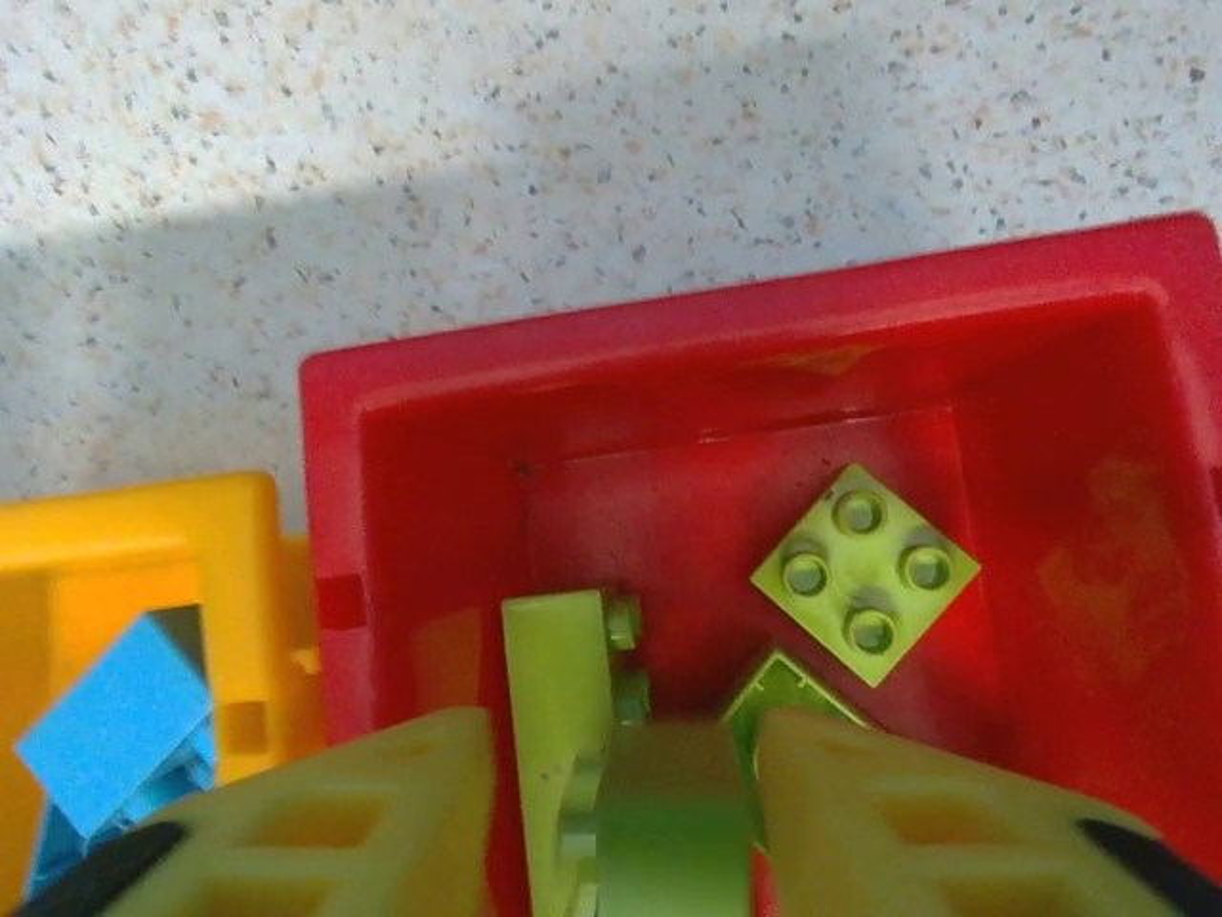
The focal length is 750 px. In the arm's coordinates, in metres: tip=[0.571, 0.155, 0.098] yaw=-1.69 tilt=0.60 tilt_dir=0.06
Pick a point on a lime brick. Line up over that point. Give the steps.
Lime brick: at (659, 831)
Going straight down, the gripper lands at: (664, 664)
Offset right in the picture ≈ 0.005 m
Offset up in the picture ≈ -0.007 m
Picture right, in the arm's axes = (cos(yaw), sin(yaw)) = (cos(-1.69), sin(-1.69)) = (-0.119, -0.993)
Picture up, in the arm's axes = (-sin(yaw), cos(yaw)) = (0.993, -0.119)
Move = offset right × picture right + offset up × picture up = 0.005 × (-0.119, -0.993) + (-0.007) × (0.993, -0.119) = (-0.008, -0.004) m
Goal = tip + move = (0.571, 0.155) + (-0.008, -0.004) = (0.563, 0.151) m
Distance to move = √((-0.008)² + (-0.004)²) = 0.009 m
Lined up before moving (within 0.02 m)? 0.009 < 0.02, so yes
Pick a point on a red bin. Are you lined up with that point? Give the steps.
Red bin: at (764, 316)
Going straight down, the gripper lands at: (664, 664)
Offset right in the picture ≈ 0.020 m
Offset up in the picture ≈ 0.054 m
Picture right, in the arm's axes = (cos(yaw), sin(yaw)) = (cos(-1.69), sin(-1.69)) = (-0.119, -0.993)
Picture up, in the arm's axes = (-sin(yaw), cos(yaw)) = (0.993, -0.119)
Move = offset right × picture right + offset up × picture up = 0.020 × (-0.119, -0.993) + 0.054 × (0.993, -0.119) = (0.051, -0.026) m
Goal = tip + move = (0.571, 0.155) + (0.051, -0.026) = (0.622, 0.129) m
Distance to move = √(0.051² + (-0.026)²) = 0.057 m
Lined up (within 0.02 m)? 0.057 ≥ 0.02, so no
